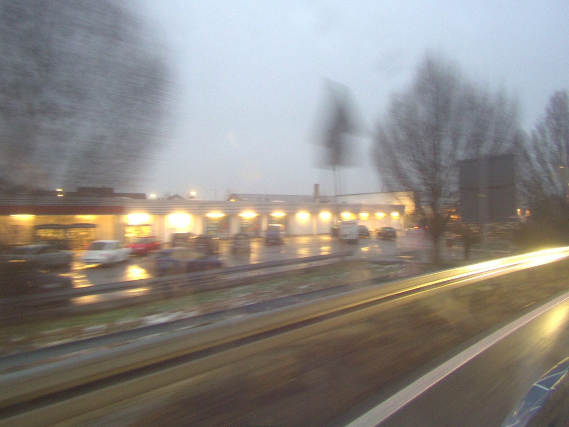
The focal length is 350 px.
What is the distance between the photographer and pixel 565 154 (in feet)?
61.8

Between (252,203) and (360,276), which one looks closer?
(360,276)

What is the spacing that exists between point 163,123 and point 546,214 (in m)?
23.5

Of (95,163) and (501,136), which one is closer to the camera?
(95,163)

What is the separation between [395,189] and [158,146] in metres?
9.31

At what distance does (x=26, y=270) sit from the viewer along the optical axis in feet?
14.9

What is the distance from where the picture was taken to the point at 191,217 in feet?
136

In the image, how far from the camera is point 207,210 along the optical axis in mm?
42163

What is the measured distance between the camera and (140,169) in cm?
592

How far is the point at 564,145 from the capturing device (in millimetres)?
20710

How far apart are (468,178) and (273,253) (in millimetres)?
18133

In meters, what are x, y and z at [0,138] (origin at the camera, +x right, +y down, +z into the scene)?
(-3.37, -0.86, 3.97)

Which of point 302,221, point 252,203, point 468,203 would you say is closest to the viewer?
point 468,203

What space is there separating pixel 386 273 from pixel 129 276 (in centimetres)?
1357

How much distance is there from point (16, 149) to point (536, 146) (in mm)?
24580

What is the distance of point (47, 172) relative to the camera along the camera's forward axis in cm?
429

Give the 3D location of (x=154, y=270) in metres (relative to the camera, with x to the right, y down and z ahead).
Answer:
(-5.78, 2.45, 15.34)

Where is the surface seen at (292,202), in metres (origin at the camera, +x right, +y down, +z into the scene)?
(1.06, -1.56, 51.31)

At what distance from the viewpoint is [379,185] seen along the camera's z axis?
13.7m

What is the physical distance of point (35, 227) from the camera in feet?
14.2

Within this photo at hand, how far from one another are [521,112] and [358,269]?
11854 millimetres

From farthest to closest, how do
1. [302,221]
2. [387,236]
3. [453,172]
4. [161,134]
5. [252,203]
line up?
[302,221] → [252,203] → [387,236] → [453,172] → [161,134]

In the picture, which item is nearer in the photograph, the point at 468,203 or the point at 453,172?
the point at 468,203
